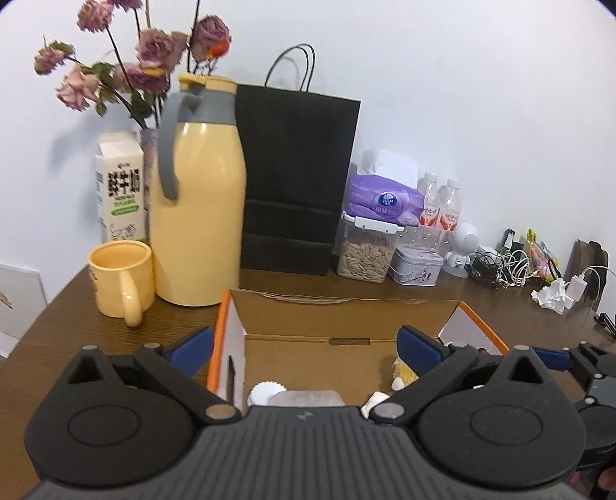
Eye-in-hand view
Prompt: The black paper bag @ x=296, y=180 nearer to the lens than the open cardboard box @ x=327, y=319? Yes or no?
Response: no

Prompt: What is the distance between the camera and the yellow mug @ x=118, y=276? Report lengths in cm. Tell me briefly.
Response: Depth: 29.6cm.

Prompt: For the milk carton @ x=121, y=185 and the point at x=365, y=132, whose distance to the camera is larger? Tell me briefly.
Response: The point at x=365, y=132, by depth.

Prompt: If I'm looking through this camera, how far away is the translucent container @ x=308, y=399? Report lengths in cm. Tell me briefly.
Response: Depth: 22.1cm.

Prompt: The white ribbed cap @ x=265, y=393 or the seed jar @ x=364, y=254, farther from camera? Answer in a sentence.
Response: The seed jar, it's more distant.

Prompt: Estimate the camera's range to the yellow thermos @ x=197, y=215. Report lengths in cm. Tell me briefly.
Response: Approximately 33.5cm.

